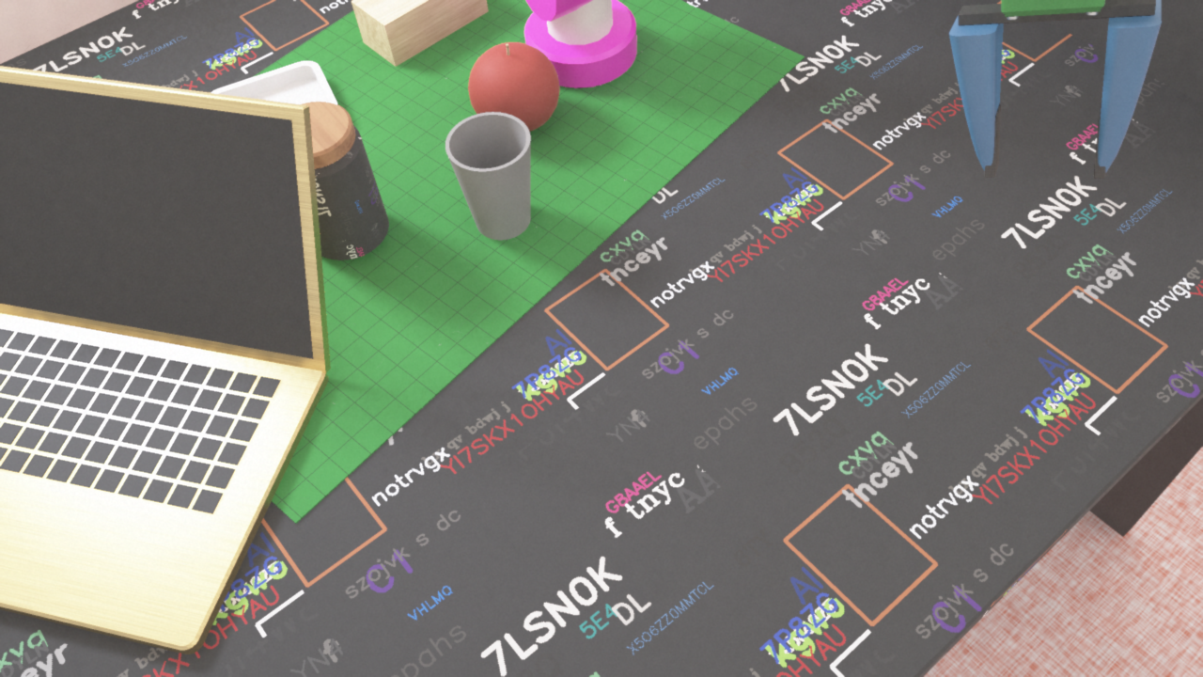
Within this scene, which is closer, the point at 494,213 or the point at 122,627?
the point at 122,627

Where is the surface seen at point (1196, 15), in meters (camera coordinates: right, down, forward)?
(0.498, -0.270, 0.833)

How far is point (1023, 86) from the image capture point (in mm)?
898

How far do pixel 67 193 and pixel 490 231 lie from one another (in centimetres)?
31.1

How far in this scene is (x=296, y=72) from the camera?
944 mm

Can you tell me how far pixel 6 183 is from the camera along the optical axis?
730 mm

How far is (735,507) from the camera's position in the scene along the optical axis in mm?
671

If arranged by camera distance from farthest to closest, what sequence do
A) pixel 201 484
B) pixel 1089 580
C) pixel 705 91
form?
pixel 1089 580, pixel 705 91, pixel 201 484

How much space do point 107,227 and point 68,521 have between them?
21.1 centimetres

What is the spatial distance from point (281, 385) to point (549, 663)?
0.946 ft

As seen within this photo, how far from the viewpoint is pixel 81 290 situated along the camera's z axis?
2.488 feet

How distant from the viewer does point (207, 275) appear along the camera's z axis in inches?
28.51

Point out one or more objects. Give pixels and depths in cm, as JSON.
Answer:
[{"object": "laptop", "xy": [148, 344], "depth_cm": 76.3}, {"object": "jar", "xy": [344, 186], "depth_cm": 75.2}]

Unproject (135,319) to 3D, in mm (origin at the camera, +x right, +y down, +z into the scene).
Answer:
(-355, -15, 759)

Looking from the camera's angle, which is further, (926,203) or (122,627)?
(926,203)

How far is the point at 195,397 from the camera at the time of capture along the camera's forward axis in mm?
732

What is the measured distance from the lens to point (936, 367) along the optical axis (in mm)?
727

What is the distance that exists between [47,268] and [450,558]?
0.390 m
